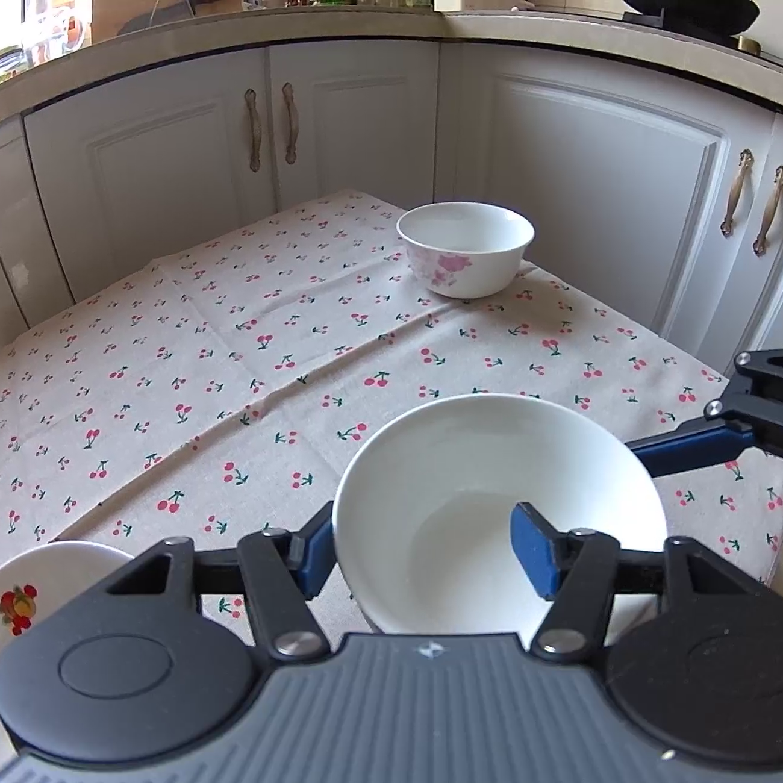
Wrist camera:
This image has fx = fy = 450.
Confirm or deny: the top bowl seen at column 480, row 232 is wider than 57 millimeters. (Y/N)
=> Y
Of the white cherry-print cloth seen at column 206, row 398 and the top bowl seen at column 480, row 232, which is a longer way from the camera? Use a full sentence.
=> Given the white cherry-print cloth seen at column 206, row 398 and the top bowl seen at column 480, row 232, the farther one from the lens is the top bowl.
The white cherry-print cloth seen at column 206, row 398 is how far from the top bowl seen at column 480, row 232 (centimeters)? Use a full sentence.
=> The vector from the top bowl seen at column 480, row 232 to the white cherry-print cloth seen at column 206, row 398 has a length of 27.1 centimeters.
